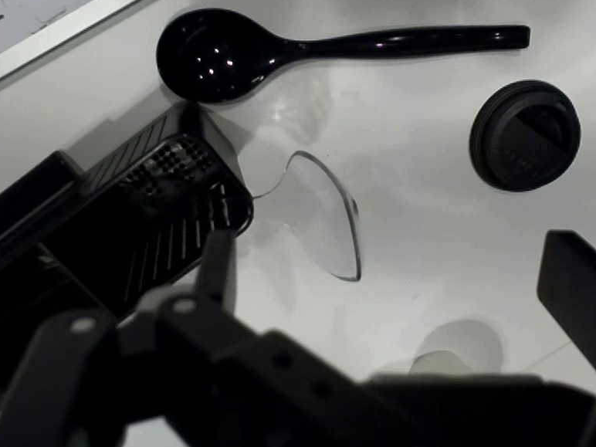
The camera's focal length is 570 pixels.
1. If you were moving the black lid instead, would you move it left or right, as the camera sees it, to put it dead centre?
left
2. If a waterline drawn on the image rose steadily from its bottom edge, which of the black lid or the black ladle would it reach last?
the black ladle
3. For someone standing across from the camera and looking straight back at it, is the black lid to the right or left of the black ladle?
left
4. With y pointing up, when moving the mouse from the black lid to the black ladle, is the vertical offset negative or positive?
positive
